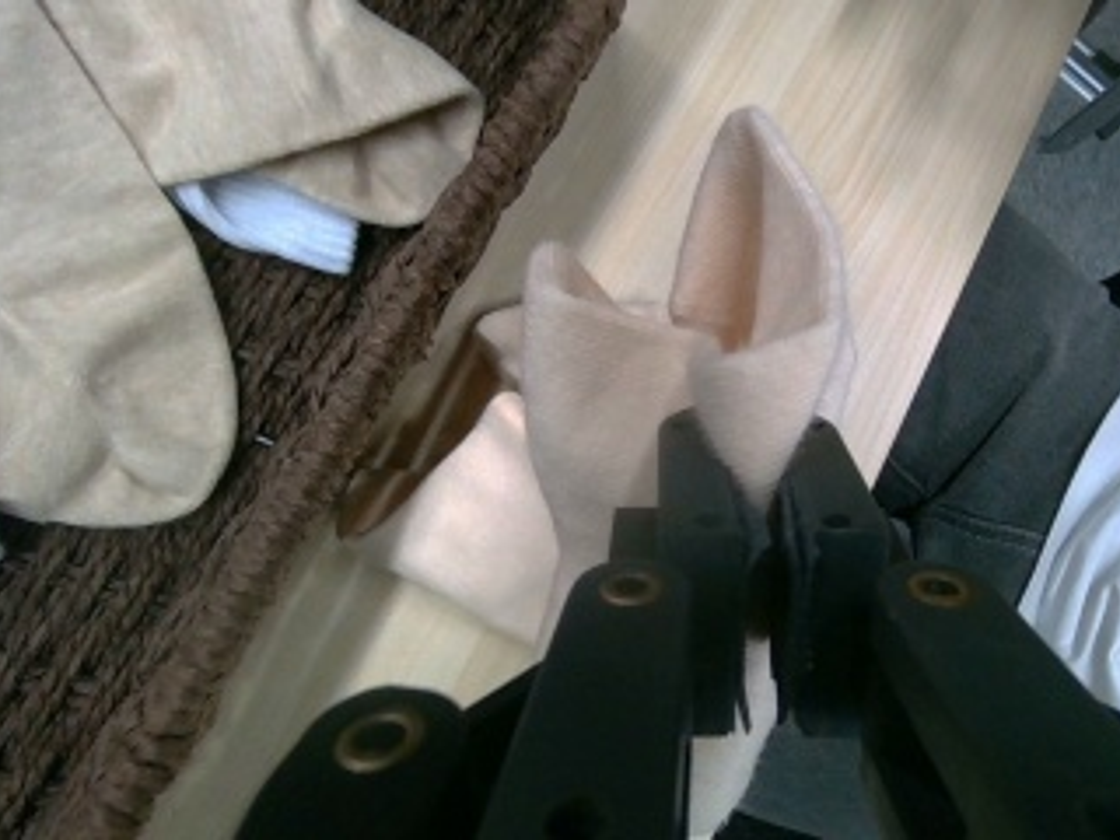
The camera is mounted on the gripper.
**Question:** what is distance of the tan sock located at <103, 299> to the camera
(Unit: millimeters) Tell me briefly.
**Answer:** The depth of the tan sock located at <103, 299> is 199 mm.

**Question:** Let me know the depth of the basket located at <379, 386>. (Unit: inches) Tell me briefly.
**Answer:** The basket located at <379, 386> appears at a camera distance of 5.3 in.

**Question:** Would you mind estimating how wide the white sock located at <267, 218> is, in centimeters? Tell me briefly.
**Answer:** In reality, the white sock located at <267, 218> is 2.2 cm wide.

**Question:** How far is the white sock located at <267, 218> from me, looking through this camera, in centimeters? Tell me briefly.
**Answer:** The depth of the white sock located at <267, 218> is 21.3 cm.

